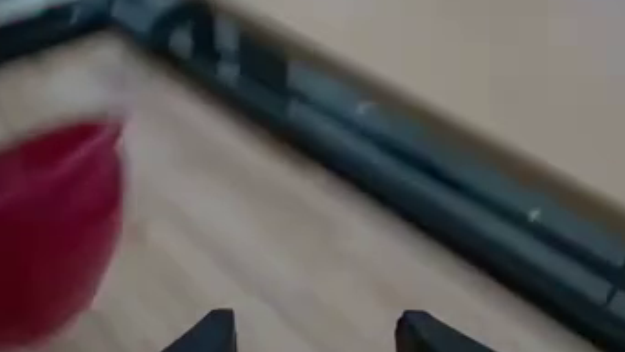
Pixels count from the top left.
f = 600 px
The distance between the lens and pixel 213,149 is 52.2 centimeters.
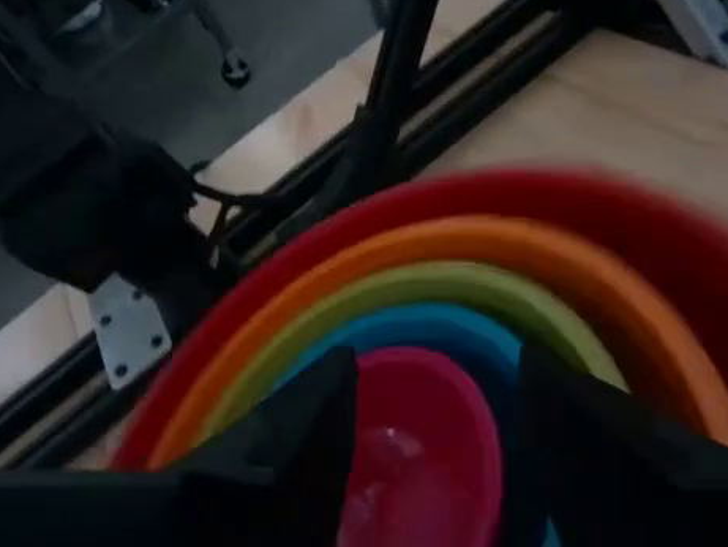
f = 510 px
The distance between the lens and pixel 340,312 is 22.0 centimeters.
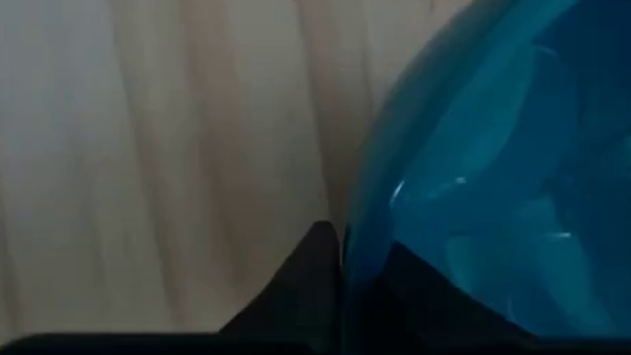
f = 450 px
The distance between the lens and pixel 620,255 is 13.4 centimeters.
